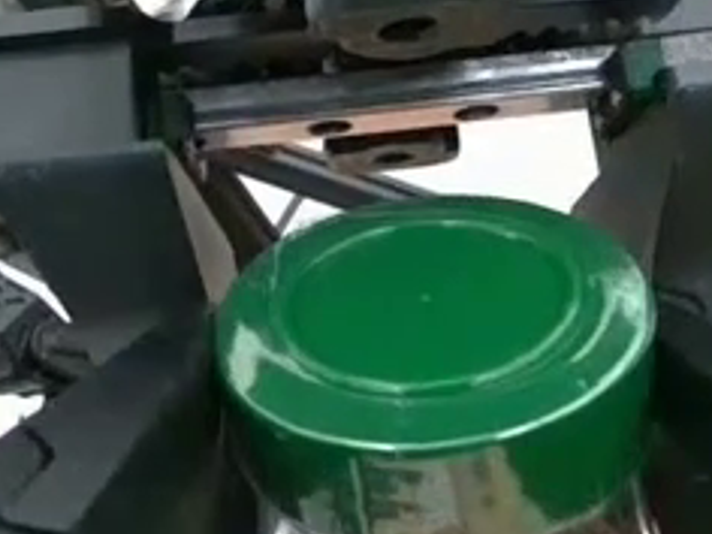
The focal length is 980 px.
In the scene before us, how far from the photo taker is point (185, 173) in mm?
107

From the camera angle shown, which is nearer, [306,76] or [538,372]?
[538,372]

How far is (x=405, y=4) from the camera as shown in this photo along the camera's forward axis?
10.2 cm

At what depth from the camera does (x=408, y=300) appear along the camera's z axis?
0.100 m

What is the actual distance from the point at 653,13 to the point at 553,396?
5.6 centimetres

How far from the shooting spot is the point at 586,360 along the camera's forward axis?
8.9cm

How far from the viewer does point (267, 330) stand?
0.097 meters

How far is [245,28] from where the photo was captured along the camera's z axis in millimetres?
114

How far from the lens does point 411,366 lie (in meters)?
0.091

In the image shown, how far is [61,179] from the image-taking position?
10.2cm

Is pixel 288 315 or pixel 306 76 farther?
pixel 306 76

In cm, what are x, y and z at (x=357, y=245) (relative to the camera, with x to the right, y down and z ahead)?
(0.0, -0.3, 10.8)

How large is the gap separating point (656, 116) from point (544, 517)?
0.159 feet

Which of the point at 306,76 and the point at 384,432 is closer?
the point at 384,432

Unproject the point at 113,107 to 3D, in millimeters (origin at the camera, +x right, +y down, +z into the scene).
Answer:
(-26, -18, 104)

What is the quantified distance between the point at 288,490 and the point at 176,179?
0.035 meters

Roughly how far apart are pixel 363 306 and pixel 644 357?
27mm

